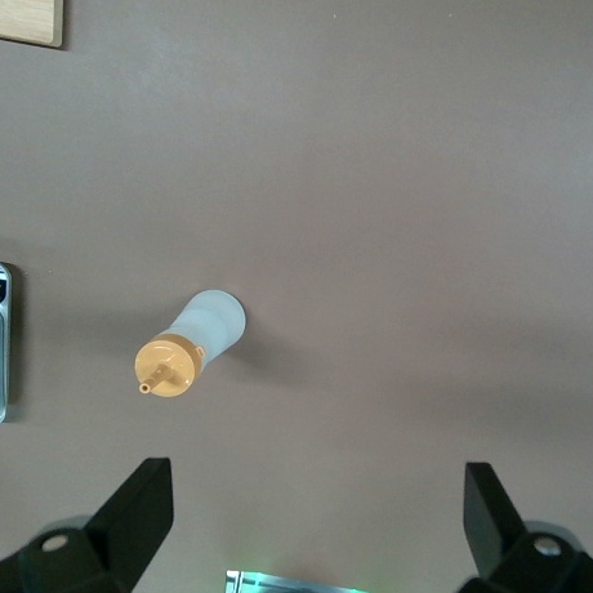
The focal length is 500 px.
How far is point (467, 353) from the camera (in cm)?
59.1
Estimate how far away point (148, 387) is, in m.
0.405
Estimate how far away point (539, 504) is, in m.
0.636
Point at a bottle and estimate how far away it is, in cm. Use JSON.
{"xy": [210, 324], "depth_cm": 50.1}
